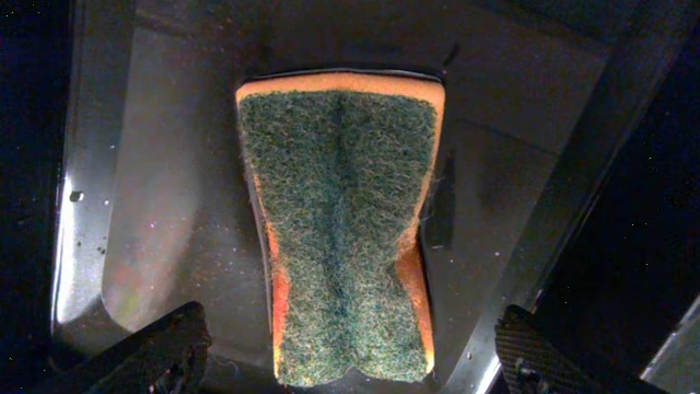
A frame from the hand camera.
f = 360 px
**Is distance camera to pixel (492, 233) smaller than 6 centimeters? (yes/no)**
no

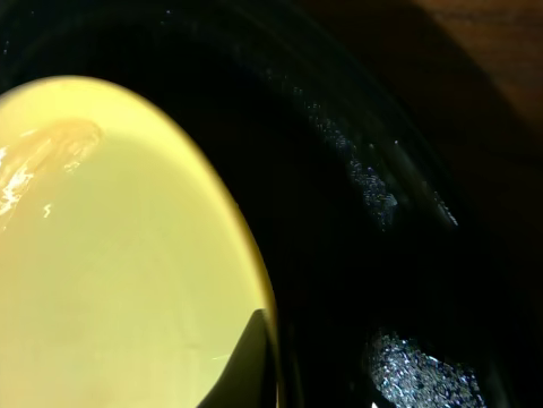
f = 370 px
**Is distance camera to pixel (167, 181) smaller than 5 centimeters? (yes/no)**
no

